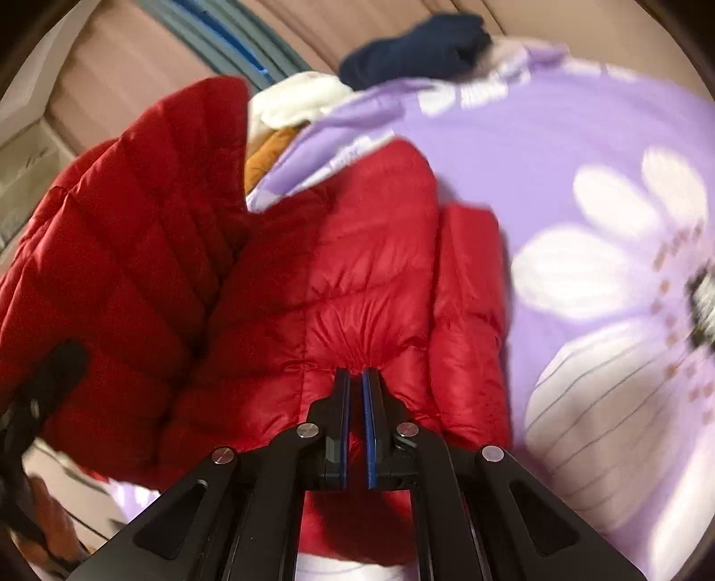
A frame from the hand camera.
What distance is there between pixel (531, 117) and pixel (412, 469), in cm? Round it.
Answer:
32
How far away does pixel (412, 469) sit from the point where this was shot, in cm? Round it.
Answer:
6
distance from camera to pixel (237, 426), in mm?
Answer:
122
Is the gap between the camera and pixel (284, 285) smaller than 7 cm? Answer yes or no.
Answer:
No
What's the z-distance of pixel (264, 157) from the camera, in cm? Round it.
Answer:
51
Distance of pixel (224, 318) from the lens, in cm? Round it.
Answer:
16
